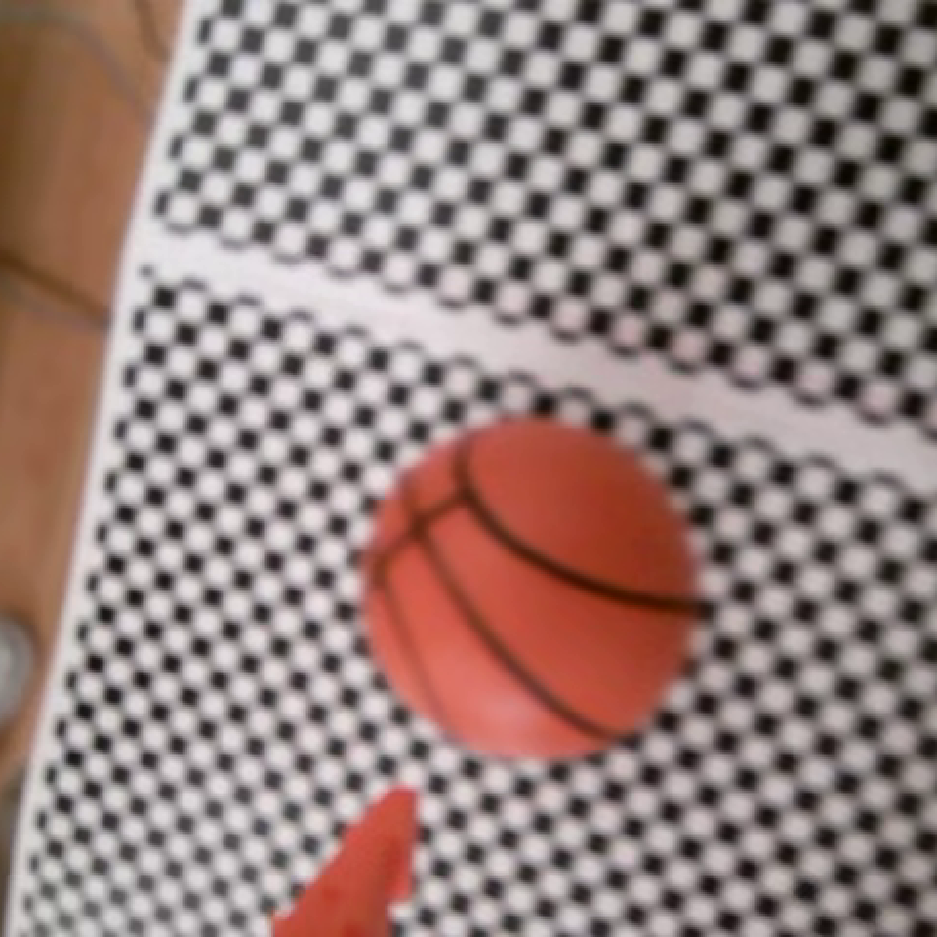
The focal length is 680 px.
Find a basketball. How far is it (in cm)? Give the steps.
Location: (529, 588)
Edges: (532, 418), (532, 756)
Size in the image = 756 − 418 = 338 px
Physical size ≈ 5.5 cm
Distance from the camera = focal length × physical size ÷ size in the image = 680 × 5.5 ÷ 338 = 11.1 cm
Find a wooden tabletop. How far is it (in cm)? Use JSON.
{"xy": [2, 391], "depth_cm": 93.2}
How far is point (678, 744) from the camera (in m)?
0.162
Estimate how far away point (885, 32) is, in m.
0.138
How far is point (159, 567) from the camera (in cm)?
17.4
